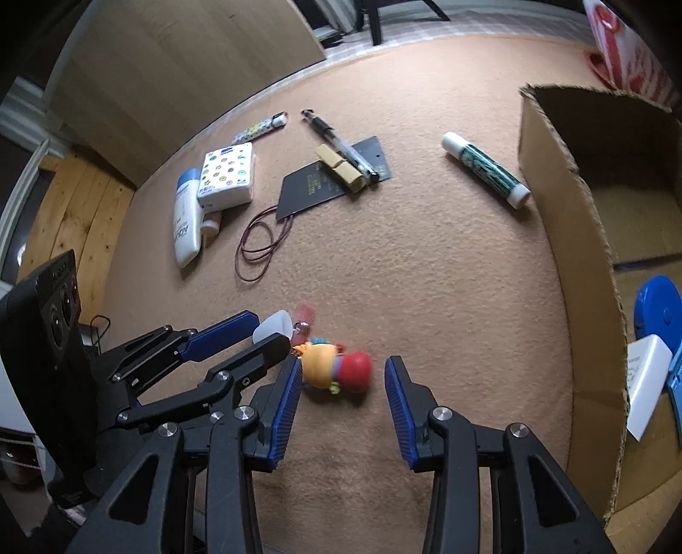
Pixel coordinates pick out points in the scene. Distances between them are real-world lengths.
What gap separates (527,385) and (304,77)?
0.426 meters

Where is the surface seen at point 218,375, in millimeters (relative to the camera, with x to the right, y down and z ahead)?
(-63, 41, 120)

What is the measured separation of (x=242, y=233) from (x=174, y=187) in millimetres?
252

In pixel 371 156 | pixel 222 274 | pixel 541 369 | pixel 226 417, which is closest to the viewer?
pixel 226 417

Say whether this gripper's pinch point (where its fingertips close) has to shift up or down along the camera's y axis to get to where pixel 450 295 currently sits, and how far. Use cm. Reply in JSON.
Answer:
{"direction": "up", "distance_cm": 3.6}

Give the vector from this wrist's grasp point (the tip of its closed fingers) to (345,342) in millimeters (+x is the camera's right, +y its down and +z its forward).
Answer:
(1, -7, 30)

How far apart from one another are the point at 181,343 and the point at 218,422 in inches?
3.97

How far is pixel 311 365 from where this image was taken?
0.144 metres

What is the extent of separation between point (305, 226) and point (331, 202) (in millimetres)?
27

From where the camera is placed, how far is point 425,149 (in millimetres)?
168

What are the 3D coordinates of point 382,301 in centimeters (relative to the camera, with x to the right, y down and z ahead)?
(2.4, 0.4, 15.5)

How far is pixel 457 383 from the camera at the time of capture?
0.413 ft

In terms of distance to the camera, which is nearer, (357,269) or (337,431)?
(337,431)

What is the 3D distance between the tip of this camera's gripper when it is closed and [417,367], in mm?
41

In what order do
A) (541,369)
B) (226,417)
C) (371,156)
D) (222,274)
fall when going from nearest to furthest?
(226,417) → (541,369) → (371,156) → (222,274)

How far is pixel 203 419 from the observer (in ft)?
0.316

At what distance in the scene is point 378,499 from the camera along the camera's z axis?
123 millimetres

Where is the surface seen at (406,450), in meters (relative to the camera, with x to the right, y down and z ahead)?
(0.021, 0.051, 0.073)

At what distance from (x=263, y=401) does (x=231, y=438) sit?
23mm

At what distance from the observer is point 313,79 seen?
0.261m

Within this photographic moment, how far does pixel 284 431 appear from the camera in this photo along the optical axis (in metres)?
0.080

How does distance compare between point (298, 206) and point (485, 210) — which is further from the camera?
point (298, 206)

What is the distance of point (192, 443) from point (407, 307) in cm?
12.7

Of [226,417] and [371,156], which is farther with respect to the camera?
[371,156]

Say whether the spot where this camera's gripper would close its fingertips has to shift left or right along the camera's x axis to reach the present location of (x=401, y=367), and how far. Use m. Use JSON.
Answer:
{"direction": "right", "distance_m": 0.024}

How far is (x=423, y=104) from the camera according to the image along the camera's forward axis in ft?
0.586

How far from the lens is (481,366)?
4.83 inches
